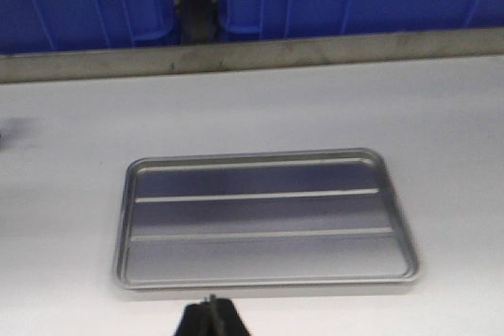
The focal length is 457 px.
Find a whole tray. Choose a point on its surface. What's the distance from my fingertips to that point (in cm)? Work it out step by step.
Where the fingertips would meet: at (211, 335), depth: about 11.7 cm
Whole tray: at (265, 222), depth: about 38.1 cm
Ahead = object depth - fingertip depth = 38.1 - 11.7 = 26.4 cm
Right of the fingertips: about 4.7 cm
Down from the fingertips: about -2.3 cm
Straight-line distance = sqrt(ahead^2 + right^2 + down^2) = sqrt(26.4^2 + 4.7^2 + (-2.3)^2) = 26.9 cm
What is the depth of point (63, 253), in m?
0.38
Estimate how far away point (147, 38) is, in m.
0.51
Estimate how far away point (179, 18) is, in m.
0.53
